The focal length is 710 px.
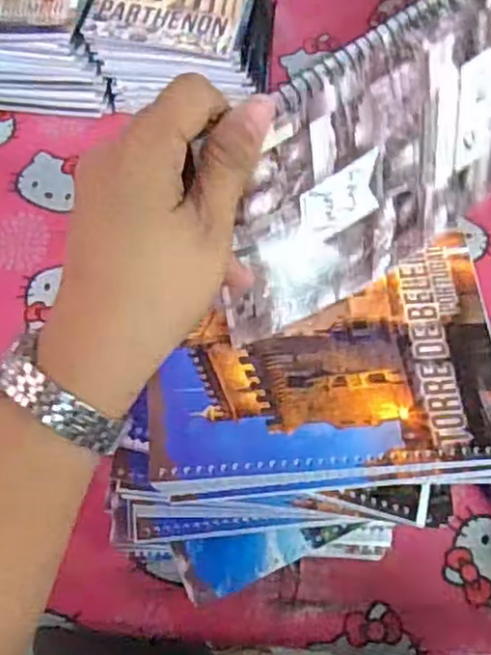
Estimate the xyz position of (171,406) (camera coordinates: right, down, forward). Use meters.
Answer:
(-0.040, 0.043, 0.382)

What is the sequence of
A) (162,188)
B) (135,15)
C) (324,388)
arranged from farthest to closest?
(135,15) → (324,388) → (162,188)

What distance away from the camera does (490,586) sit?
55.6cm

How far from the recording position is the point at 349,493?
16.40 inches

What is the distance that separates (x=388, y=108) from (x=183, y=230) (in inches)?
5.45

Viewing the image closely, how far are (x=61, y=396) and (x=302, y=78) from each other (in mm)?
165

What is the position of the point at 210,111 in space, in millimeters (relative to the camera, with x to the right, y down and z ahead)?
(-14, -86, 282)

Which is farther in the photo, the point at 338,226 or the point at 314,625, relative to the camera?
the point at 314,625

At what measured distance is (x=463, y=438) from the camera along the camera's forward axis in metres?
0.379

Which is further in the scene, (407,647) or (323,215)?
(407,647)

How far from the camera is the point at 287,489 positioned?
16.29 inches

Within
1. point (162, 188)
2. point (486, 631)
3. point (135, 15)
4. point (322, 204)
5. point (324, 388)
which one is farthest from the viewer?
point (135, 15)

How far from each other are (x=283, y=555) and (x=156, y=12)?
52.5cm

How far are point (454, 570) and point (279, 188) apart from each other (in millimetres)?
379

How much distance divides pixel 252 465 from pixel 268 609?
0.231 m

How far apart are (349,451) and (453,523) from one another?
0.822 ft

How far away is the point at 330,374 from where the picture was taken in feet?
1.296

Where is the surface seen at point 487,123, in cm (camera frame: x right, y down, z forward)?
(13.6, -11.4, 40.1)

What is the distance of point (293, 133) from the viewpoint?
308mm

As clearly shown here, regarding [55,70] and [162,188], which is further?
[55,70]

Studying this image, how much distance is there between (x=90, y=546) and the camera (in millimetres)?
549

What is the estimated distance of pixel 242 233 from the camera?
1.091 feet

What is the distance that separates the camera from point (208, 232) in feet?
0.884
